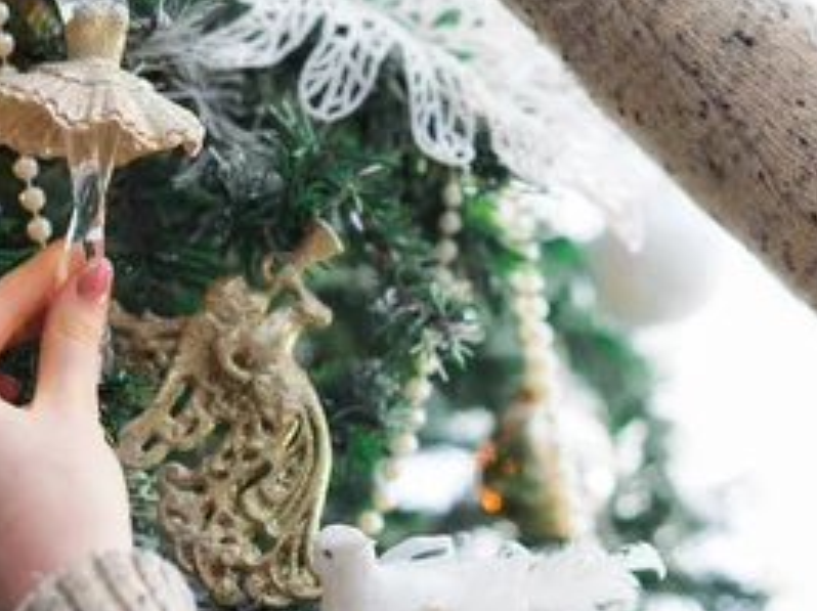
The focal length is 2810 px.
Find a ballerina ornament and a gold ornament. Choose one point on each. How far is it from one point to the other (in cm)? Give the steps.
Ballerina ornament: at (96, 44), depth ≈ 88.8 cm
Gold ornament: at (241, 431), depth ≈ 95.0 cm
Difference across the image ≈ 13.5 cm
Depth difference = 95.0 - 88.8 = 6.2 cm
Distance = √(difference across the image² + depth difference²) = √(13.5² + 6.2²) = 14.9 cm
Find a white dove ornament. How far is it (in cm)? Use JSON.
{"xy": [483, 606], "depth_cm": 93.3}
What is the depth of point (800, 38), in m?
0.982
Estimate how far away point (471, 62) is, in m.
1.133
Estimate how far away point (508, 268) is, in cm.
115.7
